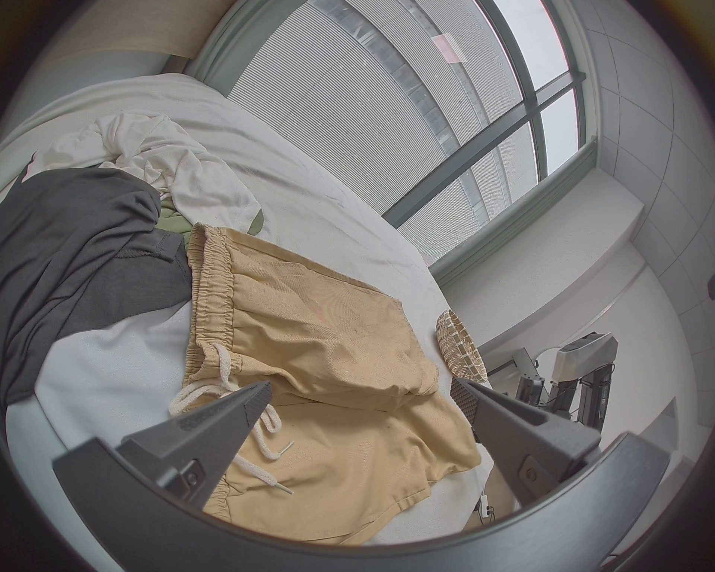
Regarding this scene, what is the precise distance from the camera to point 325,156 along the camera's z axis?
3.348ft

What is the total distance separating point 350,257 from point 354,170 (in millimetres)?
952

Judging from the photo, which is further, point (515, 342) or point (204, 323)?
point (515, 342)

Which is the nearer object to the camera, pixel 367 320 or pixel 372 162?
pixel 367 320

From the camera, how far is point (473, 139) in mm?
1081

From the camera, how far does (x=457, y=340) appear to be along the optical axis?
0.495m

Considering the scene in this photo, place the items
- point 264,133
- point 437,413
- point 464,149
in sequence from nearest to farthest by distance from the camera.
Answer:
point 437,413 → point 264,133 → point 464,149

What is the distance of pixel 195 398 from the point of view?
93mm

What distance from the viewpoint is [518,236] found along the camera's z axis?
1.638 m

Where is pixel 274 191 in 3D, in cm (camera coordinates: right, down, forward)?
(-18.4, -21.0, 38.4)

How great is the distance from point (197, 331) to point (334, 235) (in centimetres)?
40.6

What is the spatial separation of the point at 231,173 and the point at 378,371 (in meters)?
0.371

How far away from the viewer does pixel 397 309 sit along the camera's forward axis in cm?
49.9

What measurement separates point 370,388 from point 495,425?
154mm

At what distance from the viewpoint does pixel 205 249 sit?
0.147 metres

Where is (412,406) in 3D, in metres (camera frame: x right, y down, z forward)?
(0.093, 0.202, 0.283)

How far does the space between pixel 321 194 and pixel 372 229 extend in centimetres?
30.8

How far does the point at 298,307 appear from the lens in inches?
7.80

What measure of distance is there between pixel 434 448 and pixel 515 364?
2291 mm

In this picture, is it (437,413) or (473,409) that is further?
(437,413)

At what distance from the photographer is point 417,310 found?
0.628 meters

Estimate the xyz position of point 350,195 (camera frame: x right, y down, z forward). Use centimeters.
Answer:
(-3.4, -48.6, 97.4)

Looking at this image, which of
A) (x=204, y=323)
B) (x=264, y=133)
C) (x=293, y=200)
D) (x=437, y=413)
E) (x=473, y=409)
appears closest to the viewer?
(x=473, y=409)
